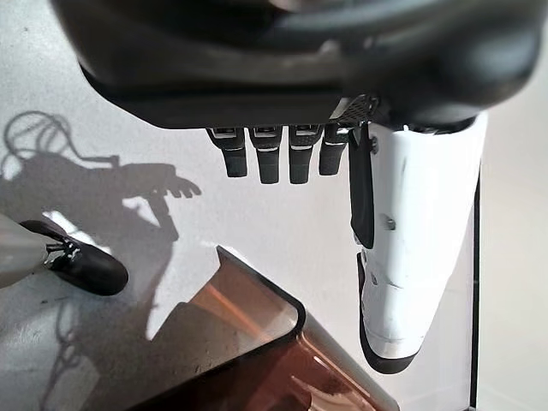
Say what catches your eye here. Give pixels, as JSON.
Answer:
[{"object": "brown stand", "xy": [247, 342]}]

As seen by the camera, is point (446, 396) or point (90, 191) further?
point (446, 396)

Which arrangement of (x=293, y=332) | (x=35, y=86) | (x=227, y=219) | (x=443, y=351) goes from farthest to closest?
1. (x=443, y=351)
2. (x=227, y=219)
3. (x=35, y=86)
4. (x=293, y=332)

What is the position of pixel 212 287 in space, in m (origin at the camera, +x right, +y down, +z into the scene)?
(-0.146, 0.184, 0.586)

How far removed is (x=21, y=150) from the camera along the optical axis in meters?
0.414

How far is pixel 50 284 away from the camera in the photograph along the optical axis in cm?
44.0

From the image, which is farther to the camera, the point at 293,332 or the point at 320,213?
the point at 320,213

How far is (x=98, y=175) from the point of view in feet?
1.548

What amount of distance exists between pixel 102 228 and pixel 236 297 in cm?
28.0

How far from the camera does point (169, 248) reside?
0.538 meters

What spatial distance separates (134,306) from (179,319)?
9.1cm

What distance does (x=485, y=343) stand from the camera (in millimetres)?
1210

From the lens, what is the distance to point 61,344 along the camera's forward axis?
1.465 ft

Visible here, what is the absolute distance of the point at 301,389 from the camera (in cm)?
33.7

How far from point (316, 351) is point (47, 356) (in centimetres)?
44.8

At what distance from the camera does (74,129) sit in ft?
1.479

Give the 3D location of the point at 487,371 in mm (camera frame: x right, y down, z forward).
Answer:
(925, 755, 1195)

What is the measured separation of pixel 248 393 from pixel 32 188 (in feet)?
1.445
